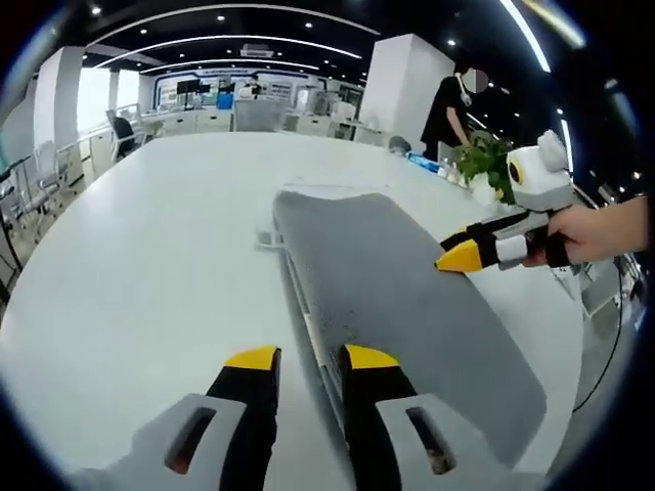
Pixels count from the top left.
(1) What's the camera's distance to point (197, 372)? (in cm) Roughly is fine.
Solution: 10
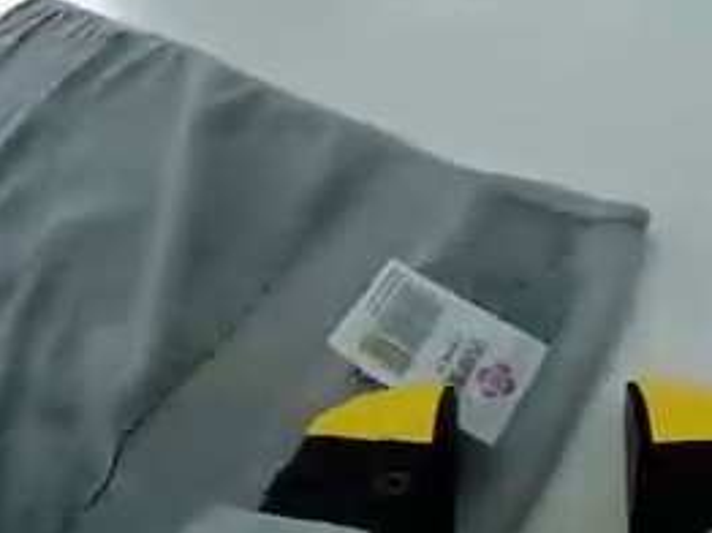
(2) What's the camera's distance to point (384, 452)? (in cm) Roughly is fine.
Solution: 9
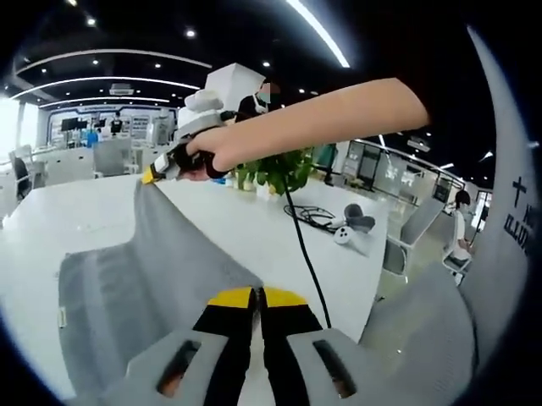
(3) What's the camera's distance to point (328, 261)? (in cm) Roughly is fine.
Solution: 45
